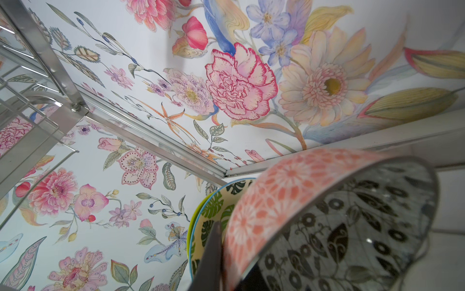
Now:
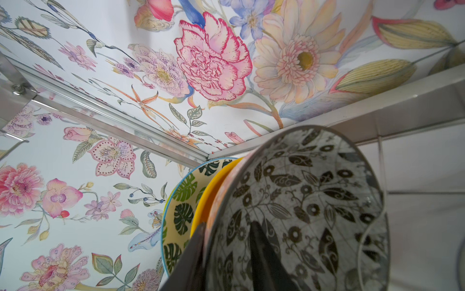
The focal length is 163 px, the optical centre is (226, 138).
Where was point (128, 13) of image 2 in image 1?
[167, 43]
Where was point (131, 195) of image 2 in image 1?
[151, 205]
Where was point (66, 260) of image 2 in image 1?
[89, 264]
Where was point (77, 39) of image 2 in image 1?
[121, 63]
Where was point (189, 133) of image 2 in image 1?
[210, 148]
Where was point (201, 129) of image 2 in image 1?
[222, 145]
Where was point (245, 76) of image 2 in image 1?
[270, 98]
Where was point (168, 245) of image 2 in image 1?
[195, 261]
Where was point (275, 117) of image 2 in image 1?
[298, 138]
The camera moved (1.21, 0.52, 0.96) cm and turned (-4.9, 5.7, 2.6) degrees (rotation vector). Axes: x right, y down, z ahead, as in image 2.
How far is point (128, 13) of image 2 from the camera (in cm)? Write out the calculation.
In image 1: (167, 43)
Lens distortion: small, but non-square pixels can throw off triangulation
Estimated depth ≈ 23.0 cm
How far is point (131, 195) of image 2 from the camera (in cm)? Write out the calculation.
In image 1: (151, 205)
Lens distortion: small
Without the rotation = (151, 205) rotated by (4.9, -5.7, -2.6) degrees = (136, 196)
Parallax in x = 136 - 131 = 5 px, too small to triangulate
Estimated depth ≈ 58.0 cm
